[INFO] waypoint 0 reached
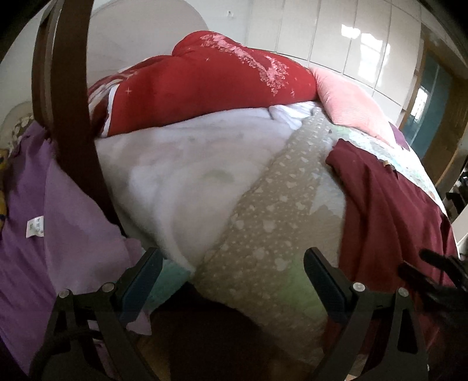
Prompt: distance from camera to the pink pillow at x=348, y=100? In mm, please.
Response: 520 mm.

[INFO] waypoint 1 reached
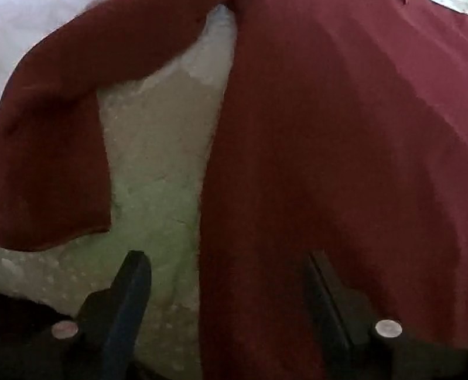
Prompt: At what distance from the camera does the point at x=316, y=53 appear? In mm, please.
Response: 286 mm.

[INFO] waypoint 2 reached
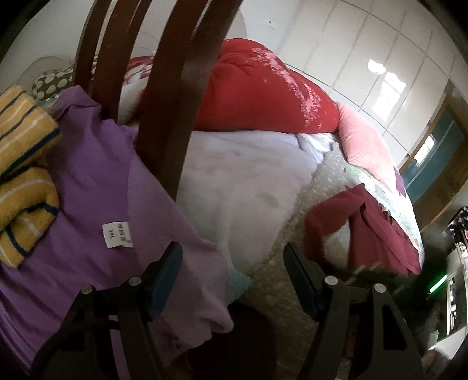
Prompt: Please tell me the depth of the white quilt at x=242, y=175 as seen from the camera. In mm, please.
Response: 326 mm.

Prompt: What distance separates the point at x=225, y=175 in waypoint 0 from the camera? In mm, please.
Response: 264 mm.

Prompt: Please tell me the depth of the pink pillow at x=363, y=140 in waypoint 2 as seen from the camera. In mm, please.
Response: 604 mm.

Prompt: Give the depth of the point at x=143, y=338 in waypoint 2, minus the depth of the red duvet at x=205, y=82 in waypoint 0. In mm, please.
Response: -292 mm.

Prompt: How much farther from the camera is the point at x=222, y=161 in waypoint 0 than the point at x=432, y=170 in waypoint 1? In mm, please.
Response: 53 mm.

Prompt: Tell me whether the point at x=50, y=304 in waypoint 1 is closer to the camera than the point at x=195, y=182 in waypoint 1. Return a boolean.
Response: True

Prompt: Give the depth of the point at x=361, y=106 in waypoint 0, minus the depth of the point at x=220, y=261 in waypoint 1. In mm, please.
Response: 322 mm.

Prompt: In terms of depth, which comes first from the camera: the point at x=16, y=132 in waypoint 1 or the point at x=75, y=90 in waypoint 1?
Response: The point at x=16, y=132 in waypoint 1.

